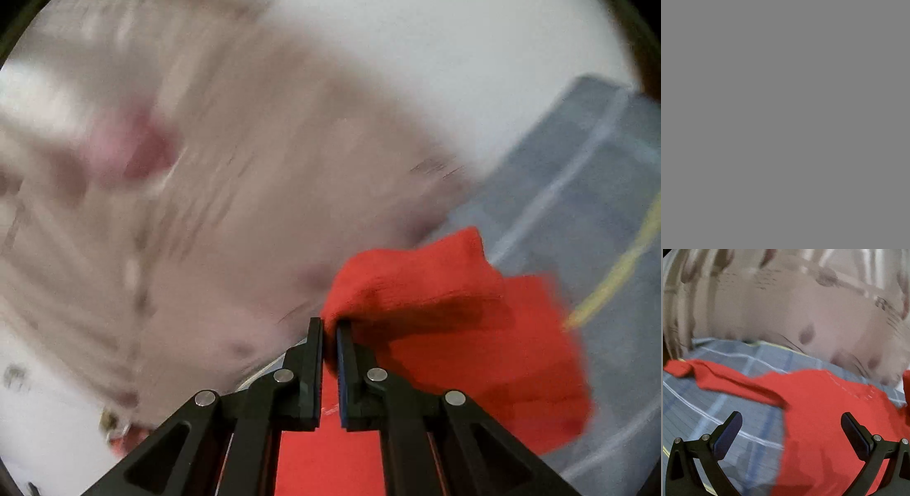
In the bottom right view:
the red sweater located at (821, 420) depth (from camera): 189 mm
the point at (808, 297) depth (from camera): 324 mm
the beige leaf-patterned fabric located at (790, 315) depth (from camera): 371 mm
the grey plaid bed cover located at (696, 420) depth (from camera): 135 mm
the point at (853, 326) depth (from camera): 332 mm
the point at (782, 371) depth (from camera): 311 mm
